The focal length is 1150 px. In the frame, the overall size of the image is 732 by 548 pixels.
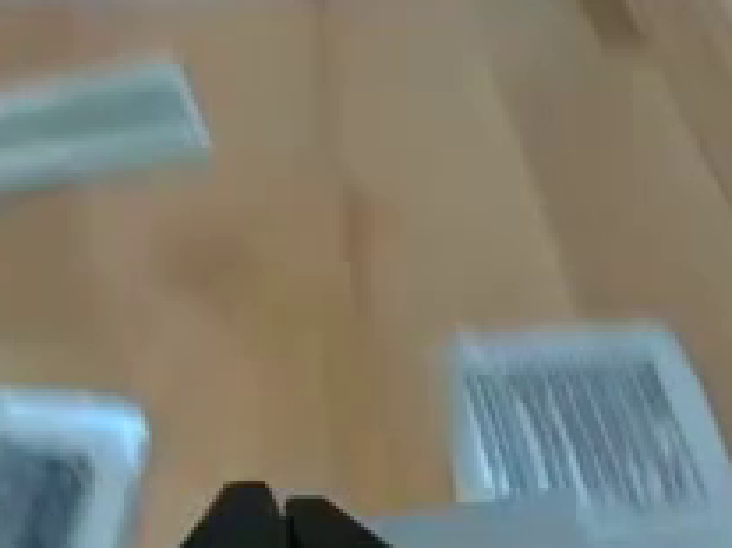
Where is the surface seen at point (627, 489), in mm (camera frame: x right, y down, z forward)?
(50, 42, 230)

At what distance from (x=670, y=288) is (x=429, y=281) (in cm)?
5.3

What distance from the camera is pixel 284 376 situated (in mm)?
240

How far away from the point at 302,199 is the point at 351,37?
62 mm

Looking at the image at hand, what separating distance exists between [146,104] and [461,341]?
10.2cm

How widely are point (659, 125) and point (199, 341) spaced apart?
0.432 feet

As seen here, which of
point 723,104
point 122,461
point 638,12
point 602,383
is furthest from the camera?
point 638,12

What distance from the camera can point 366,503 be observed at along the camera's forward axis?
223 millimetres

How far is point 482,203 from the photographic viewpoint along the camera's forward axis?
278mm

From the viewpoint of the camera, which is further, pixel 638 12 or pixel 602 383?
pixel 638 12

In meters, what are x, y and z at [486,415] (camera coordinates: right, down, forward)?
(0.023, 0.029, 0.238)

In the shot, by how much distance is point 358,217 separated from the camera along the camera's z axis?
0.271 metres

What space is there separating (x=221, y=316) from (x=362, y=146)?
0.207 feet

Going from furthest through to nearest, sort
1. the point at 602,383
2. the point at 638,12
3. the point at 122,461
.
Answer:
the point at 638,12 > the point at 602,383 > the point at 122,461

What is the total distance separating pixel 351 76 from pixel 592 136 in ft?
0.203

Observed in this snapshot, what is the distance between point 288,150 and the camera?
0.283 metres

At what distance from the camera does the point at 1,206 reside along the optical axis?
262 mm

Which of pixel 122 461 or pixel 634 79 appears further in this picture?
pixel 634 79

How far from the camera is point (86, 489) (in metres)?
0.217

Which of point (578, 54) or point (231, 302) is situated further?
point (578, 54)

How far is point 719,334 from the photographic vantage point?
259 mm

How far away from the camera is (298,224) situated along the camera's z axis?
10.55 inches

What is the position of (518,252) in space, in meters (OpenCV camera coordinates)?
(0.033, -0.004, 0.269)
